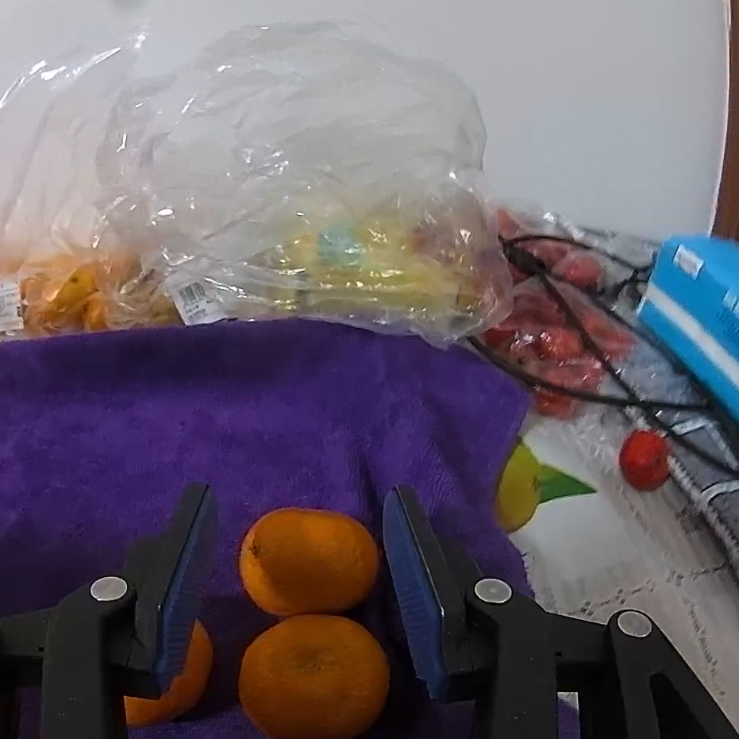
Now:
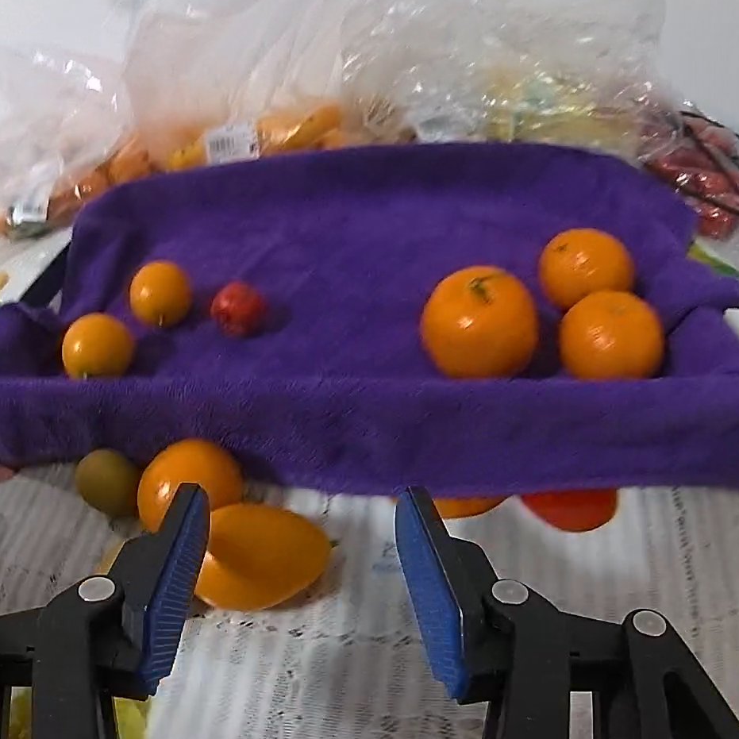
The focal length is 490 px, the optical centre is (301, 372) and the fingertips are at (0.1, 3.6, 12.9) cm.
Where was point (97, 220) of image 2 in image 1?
out of view
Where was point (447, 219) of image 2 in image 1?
[190, 433]
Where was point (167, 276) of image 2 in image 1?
out of view
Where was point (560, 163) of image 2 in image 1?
[344, 343]
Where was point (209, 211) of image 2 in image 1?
out of view
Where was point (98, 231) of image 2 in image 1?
out of view
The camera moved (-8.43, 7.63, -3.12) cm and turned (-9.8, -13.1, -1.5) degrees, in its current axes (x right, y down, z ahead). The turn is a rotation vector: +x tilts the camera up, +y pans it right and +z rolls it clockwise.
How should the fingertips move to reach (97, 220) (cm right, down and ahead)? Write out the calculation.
In image 1: out of view, so can't triangulate
Depth by eye ≈ 28.8 cm
Right of the camera ≈ -13.3 cm
Down from the camera ≈ -9.9 cm
From the fingertips = (right, down, depth) − fingertips = (-13.3, -9.9, 28.8) − (0.1, 3.6, 12.9) = (-13.4, -13.5, 15.9) cm
Between the fingers? no
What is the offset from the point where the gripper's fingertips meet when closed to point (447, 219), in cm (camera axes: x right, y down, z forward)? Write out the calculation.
In image 1: (190, 433)
Lens distortion: too large to triangulate
Depth by eye ≈ 26.6 cm
Right of the camera ≈ 8.5 cm
Down from the camera ≈ -8.9 cm
From the fingertips = (right, down, depth) − fingertips = (8.5, -8.9, 26.6) − (0.1, 3.6, 12.9) = (8.4, -12.5, 13.7) cm
Between the fingers? no
